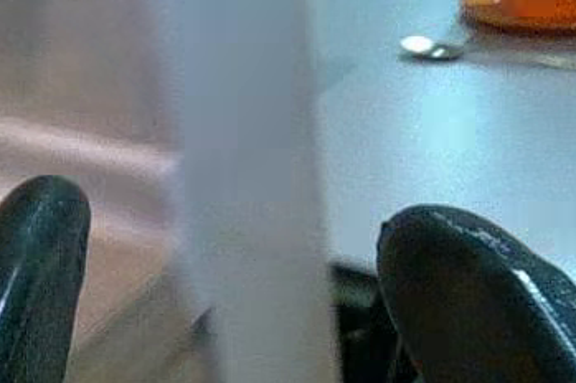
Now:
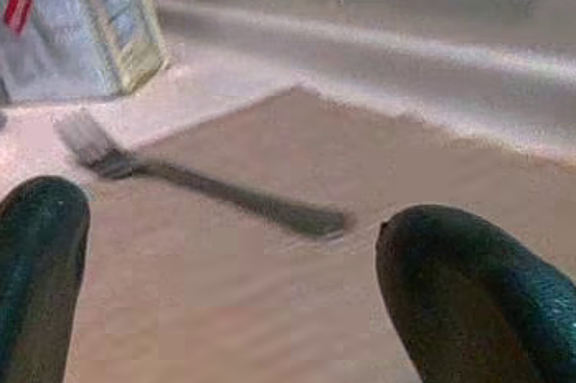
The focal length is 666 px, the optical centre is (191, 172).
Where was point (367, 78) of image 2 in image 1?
out of view
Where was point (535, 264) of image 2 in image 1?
on the gripper
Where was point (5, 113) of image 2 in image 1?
out of view
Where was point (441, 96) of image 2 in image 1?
out of view
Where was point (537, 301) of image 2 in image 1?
on the gripper
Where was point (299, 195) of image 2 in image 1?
out of view
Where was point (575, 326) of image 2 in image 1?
on the gripper
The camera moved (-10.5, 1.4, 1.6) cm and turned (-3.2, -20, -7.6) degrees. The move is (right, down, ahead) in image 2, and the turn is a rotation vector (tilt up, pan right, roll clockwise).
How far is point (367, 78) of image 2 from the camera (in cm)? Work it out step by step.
In image 1: out of view, so can't triangulate
Depth by eye: about 38.5 cm
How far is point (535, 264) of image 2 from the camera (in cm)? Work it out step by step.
In image 1: it moves with the camera, so can't triangulate
Depth by eye: about 7.6 cm
